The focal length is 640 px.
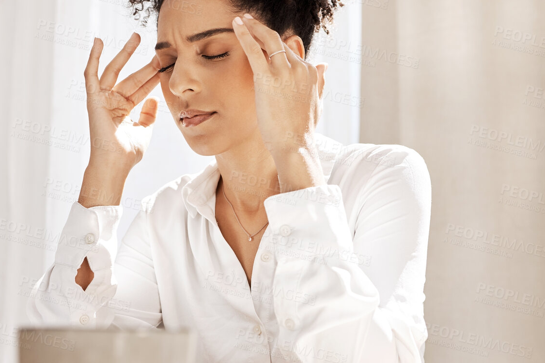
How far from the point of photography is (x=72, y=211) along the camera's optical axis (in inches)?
47.7

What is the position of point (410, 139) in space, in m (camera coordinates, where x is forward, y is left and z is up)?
(2.24, -0.48, 0.15)

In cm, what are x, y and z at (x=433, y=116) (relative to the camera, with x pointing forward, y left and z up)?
(223, -56, 23)

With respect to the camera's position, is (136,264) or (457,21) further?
(457,21)

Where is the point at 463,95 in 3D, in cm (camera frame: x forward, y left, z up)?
(222, -66, 30)

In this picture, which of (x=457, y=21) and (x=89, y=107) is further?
(x=457, y=21)

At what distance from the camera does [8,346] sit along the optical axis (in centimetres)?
284

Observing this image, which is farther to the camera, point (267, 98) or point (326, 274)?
point (267, 98)

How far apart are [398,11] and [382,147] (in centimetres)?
118

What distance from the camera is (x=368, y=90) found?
229 centimetres

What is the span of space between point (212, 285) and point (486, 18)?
4.88ft

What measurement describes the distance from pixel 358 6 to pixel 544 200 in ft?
3.13

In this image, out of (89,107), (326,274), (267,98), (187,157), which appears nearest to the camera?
(326,274)

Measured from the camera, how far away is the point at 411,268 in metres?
1.07

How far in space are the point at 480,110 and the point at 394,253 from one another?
125cm

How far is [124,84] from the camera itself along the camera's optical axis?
1.40 m

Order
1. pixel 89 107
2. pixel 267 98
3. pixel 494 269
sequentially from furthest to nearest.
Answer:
pixel 494 269 → pixel 89 107 → pixel 267 98

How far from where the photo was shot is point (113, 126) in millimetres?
1364

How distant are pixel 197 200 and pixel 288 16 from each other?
437 millimetres

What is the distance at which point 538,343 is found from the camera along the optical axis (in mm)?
2001

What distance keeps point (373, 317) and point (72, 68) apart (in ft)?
7.27

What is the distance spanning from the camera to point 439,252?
214 centimetres

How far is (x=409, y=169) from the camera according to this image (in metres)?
1.22
